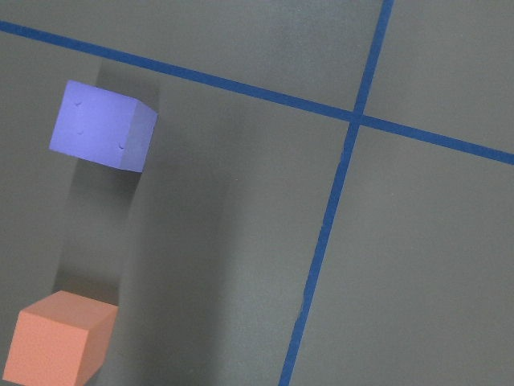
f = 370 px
From the lens, the purple block seen at (104, 126) is about 30.6cm away.
A grasp on the purple block seen at (104, 126) requires a jaw opening of about 7.9cm.
